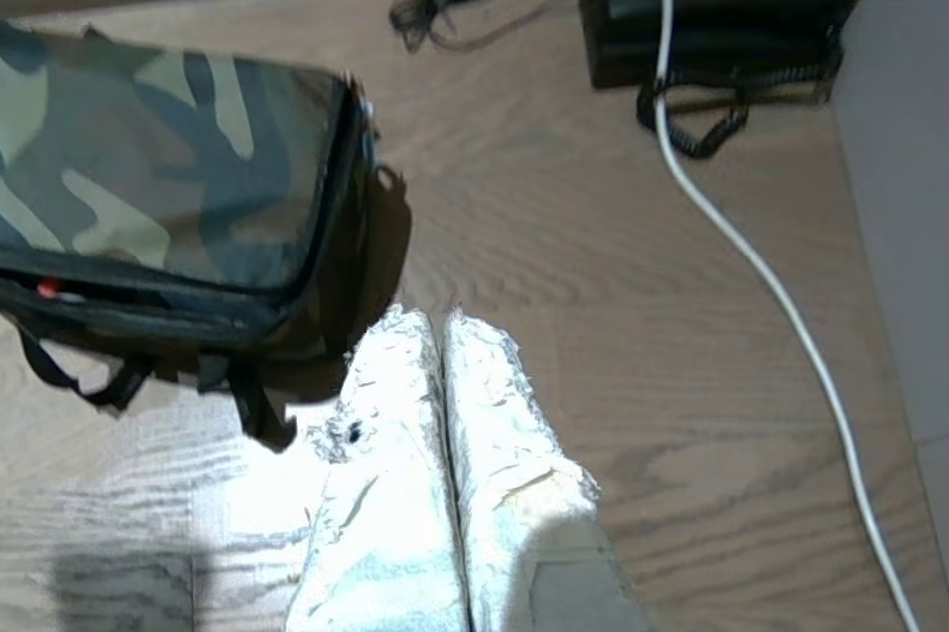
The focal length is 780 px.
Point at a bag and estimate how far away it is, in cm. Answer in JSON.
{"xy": [129, 180], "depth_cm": 55.0}
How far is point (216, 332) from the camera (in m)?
0.537
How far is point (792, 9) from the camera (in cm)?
66.2
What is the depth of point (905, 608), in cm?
60.2
